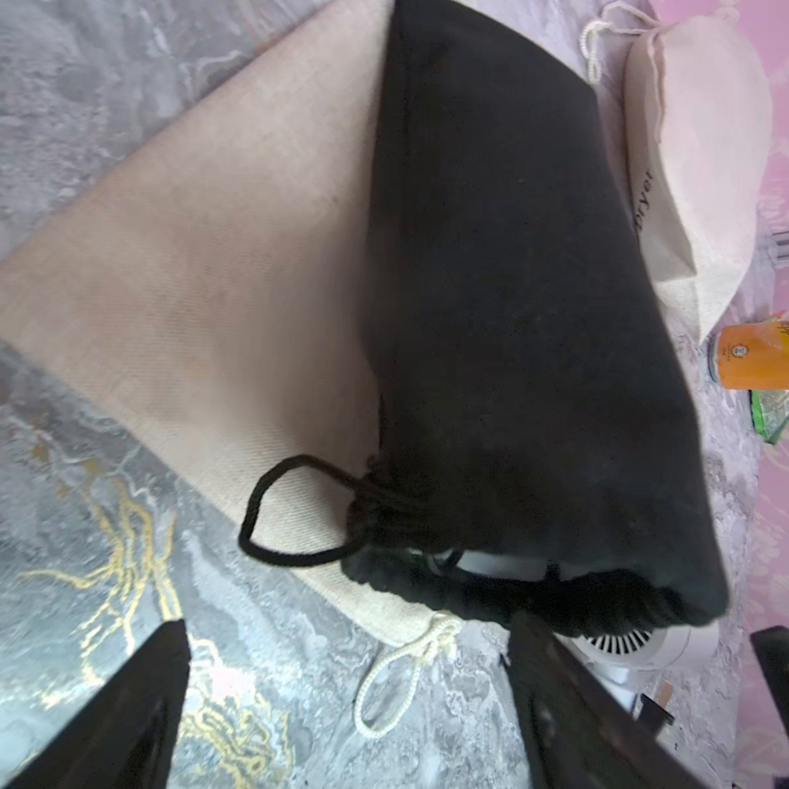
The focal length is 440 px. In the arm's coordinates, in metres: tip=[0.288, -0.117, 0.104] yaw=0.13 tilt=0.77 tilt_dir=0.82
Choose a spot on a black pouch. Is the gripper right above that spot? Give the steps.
Black pouch: at (538, 461)
Going straight down, the gripper lands at: (207, 527)
Offset right in the image ≈ 0.044 m
Offset up in the image ≈ 0.034 m
Image right, in the arm's axes = (cos(yaw), sin(yaw)) = (cos(0.13), sin(0.13)) = (0.992, 0.130)
Image up, in the arm's axes = (-sin(yaw), cos(yaw)) = (-0.130, 0.992)
Move = offset right × image right + offset up × image up = 0.044 × (0.992, 0.130) + 0.034 × (-0.130, 0.992) = (0.039, 0.039) m
New position = tip + move = (0.288, -0.117) + (0.039, 0.039) = (0.327, -0.078) m
Distance to move = √(0.039² + 0.039²) = 0.055 m
Lined up (within 0.02 m)? 0.055 ≥ 0.02, so no
